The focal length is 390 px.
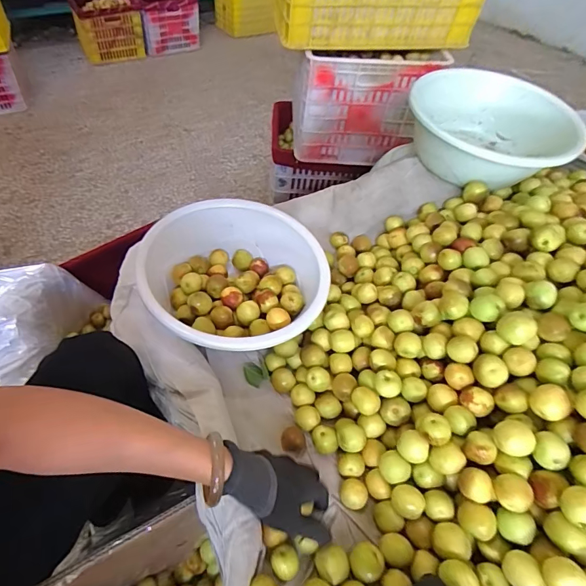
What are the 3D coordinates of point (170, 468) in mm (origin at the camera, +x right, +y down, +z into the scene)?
(-118, 166, 369)

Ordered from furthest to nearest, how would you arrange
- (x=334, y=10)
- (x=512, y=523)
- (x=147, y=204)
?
(x=147, y=204)
(x=334, y=10)
(x=512, y=523)

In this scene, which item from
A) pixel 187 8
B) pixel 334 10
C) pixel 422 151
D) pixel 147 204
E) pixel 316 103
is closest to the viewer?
pixel 422 151

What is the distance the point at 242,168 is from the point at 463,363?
1.326 meters

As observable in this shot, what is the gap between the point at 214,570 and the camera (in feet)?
2.087

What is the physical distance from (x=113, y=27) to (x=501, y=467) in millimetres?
2611

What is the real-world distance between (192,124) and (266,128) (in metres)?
0.375

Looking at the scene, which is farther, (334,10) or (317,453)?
(334,10)

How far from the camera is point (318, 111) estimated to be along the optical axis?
1.051 meters

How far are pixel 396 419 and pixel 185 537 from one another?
0.356 m

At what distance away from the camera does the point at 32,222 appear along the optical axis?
125.2 cm

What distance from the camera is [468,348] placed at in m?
0.520

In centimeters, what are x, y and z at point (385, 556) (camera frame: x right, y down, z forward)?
(9.3, 27.9, 45.4)

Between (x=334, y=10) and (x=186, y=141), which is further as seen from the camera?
(x=186, y=141)

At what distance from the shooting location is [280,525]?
0.401 m

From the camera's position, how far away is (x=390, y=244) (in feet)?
2.466

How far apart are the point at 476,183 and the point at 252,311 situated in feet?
1.521

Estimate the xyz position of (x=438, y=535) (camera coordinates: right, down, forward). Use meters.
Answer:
(0.145, 0.251, 0.453)

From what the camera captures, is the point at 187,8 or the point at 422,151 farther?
the point at 187,8

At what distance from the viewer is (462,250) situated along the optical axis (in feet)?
2.125

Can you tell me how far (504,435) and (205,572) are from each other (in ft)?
1.654

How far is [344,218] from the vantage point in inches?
30.92

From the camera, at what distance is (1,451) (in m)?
0.295
